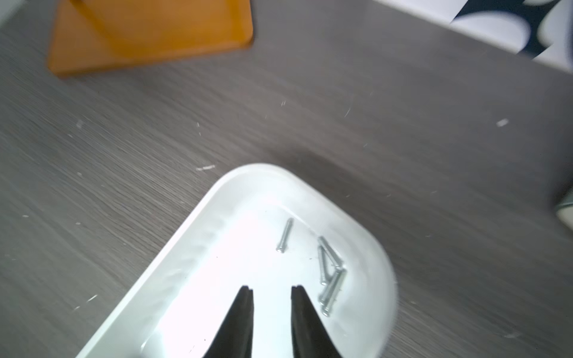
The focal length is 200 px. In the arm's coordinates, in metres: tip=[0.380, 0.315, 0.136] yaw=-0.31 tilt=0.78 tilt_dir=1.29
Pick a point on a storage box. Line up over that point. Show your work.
Storage box: pixel (266, 168)
Where the gripper would land: (283, 271)
Gap right in the picture ≈ -0.012 m
Gap up in the picture ≈ 0.075 m
Picture right, in the arm's axes = (cos(yaw), sin(yaw)) = (cos(-0.31), sin(-0.31)) = (0.952, -0.305)
Picture up, in the arm's axes = (-sin(yaw), cos(yaw)) = (0.305, 0.952)
Move = gap right × picture right + gap up × picture up = -0.012 × (0.952, -0.305) + 0.075 × (0.305, 0.952) = (0.011, 0.075) m
Target = tip + move = (0.380, 0.315) + (0.011, 0.075) = (0.391, 0.390) m
Distance to move = √(0.011² + 0.075²) = 0.076 m
Lined up already (within 0.02 m)? 0.076 ≥ 0.02, so no
